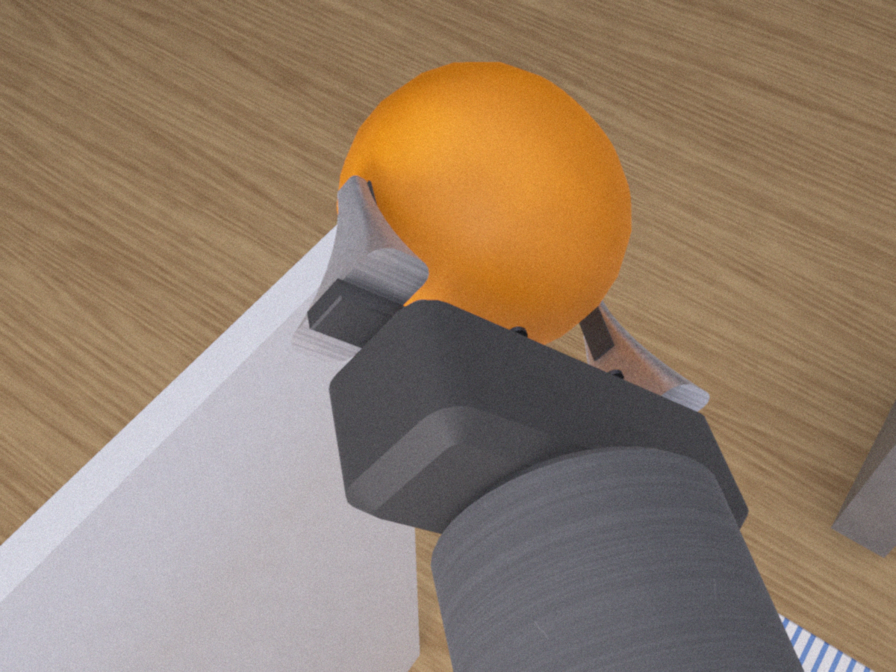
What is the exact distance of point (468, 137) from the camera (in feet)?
0.773

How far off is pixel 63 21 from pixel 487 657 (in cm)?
200.8

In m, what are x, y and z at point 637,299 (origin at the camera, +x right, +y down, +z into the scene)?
(0.295, -0.057, 1.507)

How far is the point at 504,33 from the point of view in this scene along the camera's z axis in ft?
6.221

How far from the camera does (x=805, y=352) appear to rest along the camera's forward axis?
57.15 inches

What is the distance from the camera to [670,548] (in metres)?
0.173

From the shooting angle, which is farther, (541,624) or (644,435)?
(644,435)

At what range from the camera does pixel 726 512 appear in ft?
0.629

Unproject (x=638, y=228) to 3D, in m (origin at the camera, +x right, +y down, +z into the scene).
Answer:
(0.315, -0.178, 1.596)

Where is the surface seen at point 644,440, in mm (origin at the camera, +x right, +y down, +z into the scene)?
(44, 24, 218)

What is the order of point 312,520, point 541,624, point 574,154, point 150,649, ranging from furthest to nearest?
1. point 312,520
2. point 150,649
3. point 574,154
4. point 541,624

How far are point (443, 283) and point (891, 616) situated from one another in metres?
1.179

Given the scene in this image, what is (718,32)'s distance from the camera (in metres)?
1.905

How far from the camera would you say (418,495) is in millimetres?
190

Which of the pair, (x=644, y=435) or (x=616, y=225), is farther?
(x=616, y=225)

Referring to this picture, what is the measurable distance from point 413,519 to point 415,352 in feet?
0.114

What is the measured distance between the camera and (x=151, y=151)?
1.690m

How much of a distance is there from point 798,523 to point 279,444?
0.939 meters

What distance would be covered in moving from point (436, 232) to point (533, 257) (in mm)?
25

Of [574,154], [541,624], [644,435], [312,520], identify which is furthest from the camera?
[312,520]

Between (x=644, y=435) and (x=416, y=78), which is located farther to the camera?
(x=416, y=78)

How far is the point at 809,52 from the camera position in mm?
1871

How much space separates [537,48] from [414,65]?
9.59 inches
